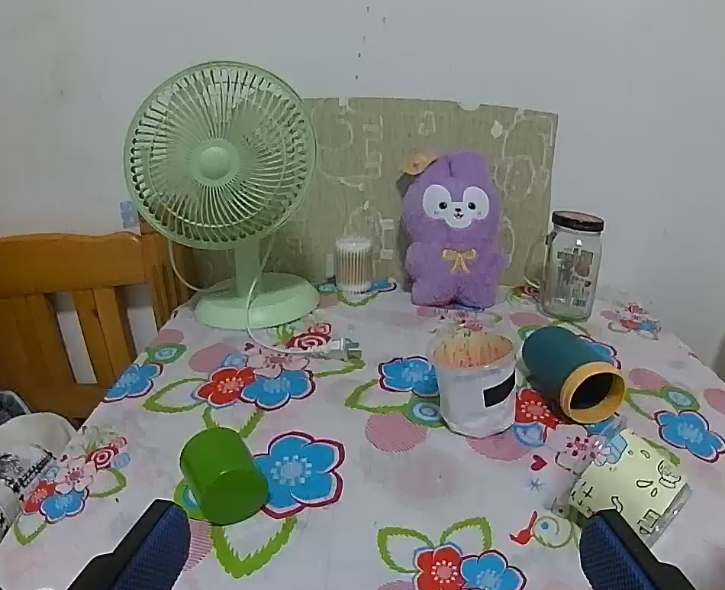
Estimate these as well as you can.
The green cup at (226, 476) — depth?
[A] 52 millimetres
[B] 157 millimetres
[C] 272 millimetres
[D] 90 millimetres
[C]
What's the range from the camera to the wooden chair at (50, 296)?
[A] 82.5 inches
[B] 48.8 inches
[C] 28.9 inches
[C]
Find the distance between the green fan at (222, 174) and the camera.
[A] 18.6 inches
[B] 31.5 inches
[A]
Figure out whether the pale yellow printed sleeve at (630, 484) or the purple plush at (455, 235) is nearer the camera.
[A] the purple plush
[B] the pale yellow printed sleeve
[B]
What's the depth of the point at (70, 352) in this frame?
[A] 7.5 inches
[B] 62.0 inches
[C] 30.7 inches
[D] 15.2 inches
[C]
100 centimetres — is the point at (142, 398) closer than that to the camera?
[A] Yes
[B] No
[A]
